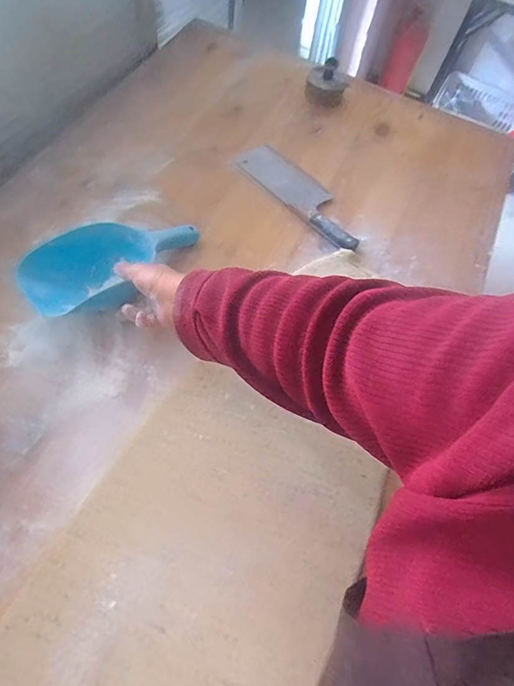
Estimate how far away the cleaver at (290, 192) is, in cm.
75.7
